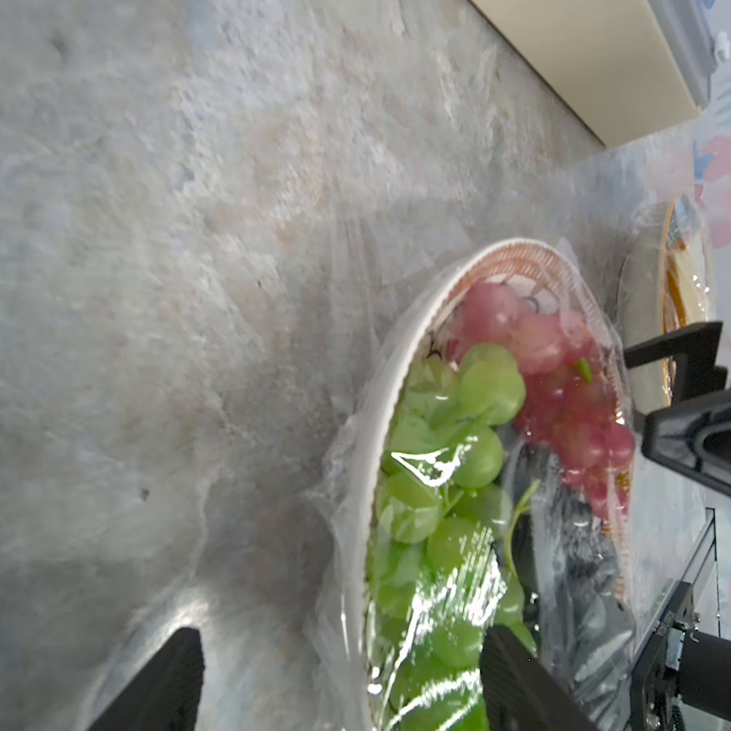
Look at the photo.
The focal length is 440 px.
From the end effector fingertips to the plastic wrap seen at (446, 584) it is 4 cm.
